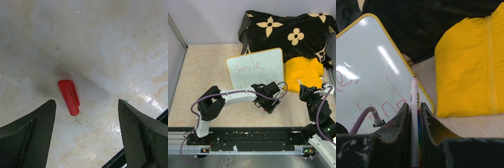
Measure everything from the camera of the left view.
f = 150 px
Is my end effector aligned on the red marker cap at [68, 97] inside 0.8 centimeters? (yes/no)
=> No.
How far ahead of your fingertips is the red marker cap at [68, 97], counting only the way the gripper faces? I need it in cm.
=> 0.9
